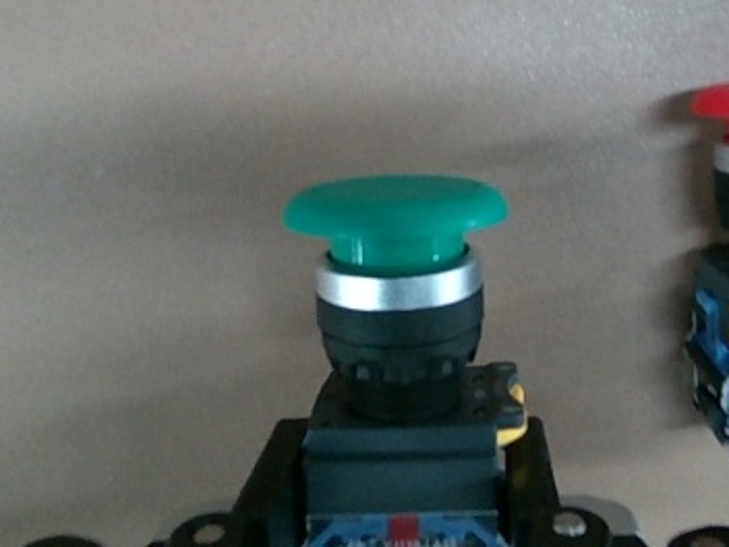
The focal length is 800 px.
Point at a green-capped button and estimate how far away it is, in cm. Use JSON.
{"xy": [394, 226], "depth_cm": 12.8}
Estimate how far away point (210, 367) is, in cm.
18.6
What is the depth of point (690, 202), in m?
0.18
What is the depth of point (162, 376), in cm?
18.6
